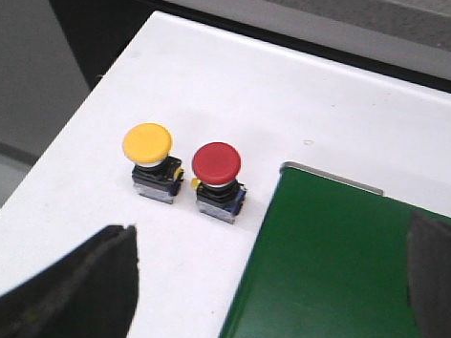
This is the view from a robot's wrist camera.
To tow the yellow button at (147, 143) toward the nearer side edge of the picture, do you pull it right?
1: no 2: yes

1

A tray lid slides in from the camera's right side. Which is hidden last: the yellow button at (147, 143) or the red button at (217, 162)?
1: the red button 2: the yellow button

2

